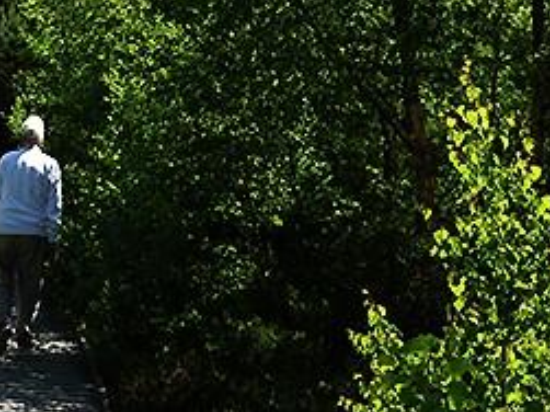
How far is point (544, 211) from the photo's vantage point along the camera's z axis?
516 cm

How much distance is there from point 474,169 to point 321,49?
6.98m

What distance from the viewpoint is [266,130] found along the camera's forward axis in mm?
12584

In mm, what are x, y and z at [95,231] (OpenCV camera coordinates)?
(-1886, 268, 15447)

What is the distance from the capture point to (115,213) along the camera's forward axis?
1482 centimetres

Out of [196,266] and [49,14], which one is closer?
[196,266]

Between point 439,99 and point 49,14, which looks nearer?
point 439,99

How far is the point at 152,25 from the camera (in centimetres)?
1653

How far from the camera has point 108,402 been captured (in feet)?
41.2

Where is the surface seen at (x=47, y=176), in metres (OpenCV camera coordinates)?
(-2.03, -0.26, 13.08)

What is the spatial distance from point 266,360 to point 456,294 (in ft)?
28.5

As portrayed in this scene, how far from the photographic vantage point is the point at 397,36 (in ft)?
39.5

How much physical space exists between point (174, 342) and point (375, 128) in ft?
9.76

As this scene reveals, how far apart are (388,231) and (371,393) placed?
7428mm

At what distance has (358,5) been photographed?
12074 mm

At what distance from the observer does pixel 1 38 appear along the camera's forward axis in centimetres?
3735

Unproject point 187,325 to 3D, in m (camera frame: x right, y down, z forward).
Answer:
(-0.82, 1.11, 13.78)

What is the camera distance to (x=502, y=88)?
12.2 meters

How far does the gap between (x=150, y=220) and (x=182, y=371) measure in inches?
57.8

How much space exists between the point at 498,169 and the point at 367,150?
25.4 ft
